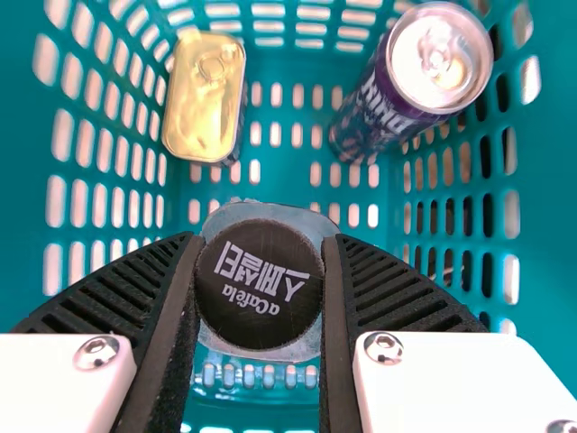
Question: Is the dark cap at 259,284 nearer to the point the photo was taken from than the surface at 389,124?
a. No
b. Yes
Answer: b. Yes

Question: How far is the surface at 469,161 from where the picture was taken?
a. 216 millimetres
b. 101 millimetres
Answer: a. 216 millimetres

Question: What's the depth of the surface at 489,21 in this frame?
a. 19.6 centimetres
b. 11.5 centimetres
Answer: a. 19.6 centimetres

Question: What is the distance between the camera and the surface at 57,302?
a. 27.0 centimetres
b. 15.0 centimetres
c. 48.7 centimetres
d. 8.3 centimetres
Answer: d. 8.3 centimetres

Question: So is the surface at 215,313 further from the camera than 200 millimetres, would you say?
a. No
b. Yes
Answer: a. No

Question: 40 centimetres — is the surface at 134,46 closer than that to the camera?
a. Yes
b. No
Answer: a. Yes

